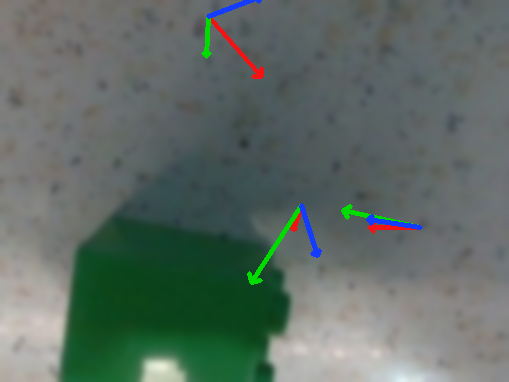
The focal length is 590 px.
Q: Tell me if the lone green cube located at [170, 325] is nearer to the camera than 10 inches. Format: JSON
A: {"result": true}
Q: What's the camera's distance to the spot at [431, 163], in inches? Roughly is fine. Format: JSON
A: {"result_in": 5}
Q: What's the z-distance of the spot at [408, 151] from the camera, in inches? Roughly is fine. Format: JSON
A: {"result_in": 5}
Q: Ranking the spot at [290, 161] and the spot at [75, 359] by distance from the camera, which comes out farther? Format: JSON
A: {"result": "spot at [290, 161]"}
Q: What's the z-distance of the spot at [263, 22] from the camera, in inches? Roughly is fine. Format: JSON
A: {"result_in": 5}
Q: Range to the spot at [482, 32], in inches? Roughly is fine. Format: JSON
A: {"result_in": 5}
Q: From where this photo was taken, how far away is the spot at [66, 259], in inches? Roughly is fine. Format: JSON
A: {"result_in": 6}
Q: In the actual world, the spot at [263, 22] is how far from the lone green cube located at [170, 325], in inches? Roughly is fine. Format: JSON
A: {"result_in": 3}
